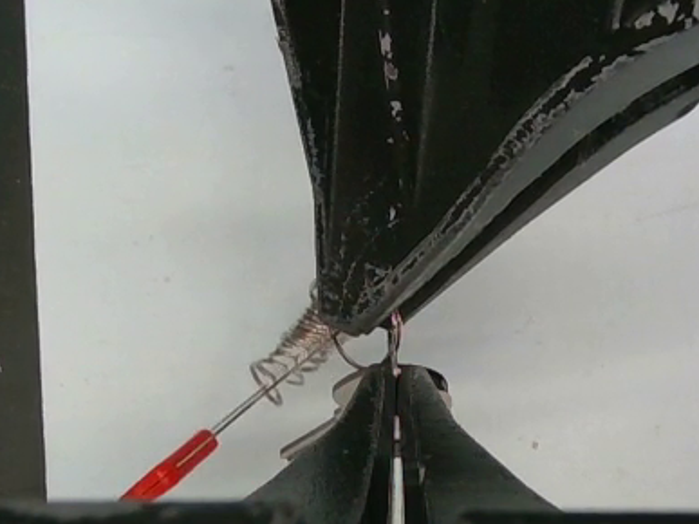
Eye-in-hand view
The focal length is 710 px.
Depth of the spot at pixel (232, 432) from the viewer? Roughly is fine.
34 centimeters
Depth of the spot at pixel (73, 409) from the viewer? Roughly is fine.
33 centimeters
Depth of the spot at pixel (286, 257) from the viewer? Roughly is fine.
37 centimeters
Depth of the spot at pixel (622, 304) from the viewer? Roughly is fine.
42 centimeters
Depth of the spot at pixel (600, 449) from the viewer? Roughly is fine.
40 centimeters
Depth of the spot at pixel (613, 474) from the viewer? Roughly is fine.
40 centimeters
